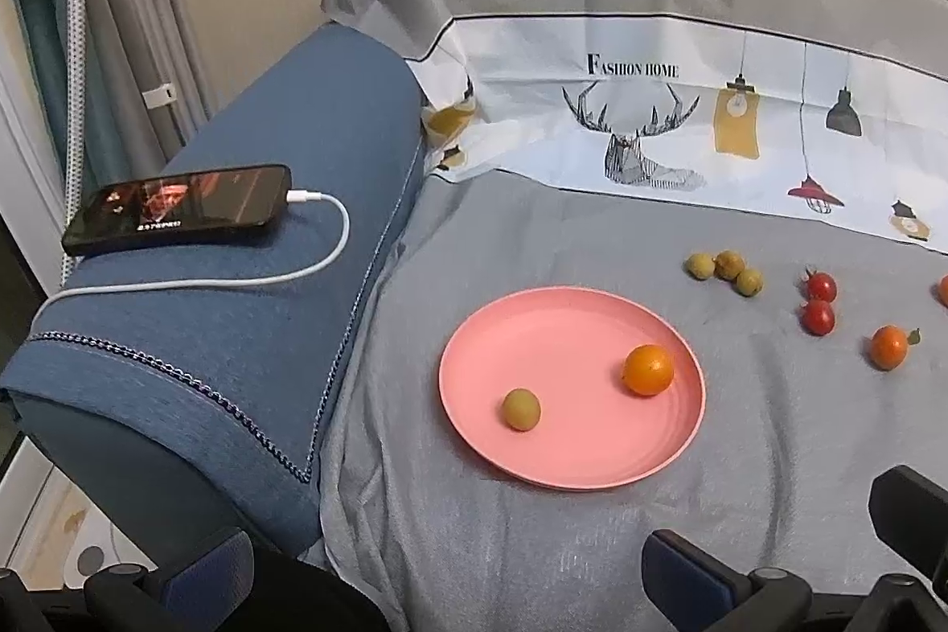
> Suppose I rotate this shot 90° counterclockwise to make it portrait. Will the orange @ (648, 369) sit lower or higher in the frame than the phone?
higher
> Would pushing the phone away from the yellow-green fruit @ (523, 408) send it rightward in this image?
no
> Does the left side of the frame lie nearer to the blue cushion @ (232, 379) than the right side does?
yes
